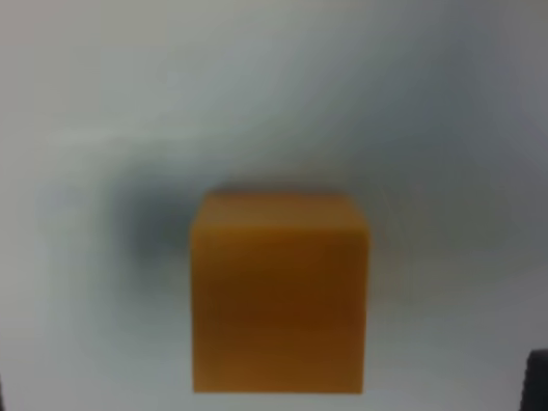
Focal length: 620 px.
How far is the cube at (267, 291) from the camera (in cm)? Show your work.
True span ≈ 3.8 cm
Opposite edges: (190, 291), (366, 293)
Span in the image = sqrt((366 - 190)^2 + (293 - 291)^2) = 176 px
Depth = focal length * true span / span in the image = 620 * 3.8 / 176 = 13.4 cm
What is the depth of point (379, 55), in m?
0.161
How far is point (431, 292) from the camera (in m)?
0.170
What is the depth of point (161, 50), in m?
0.164
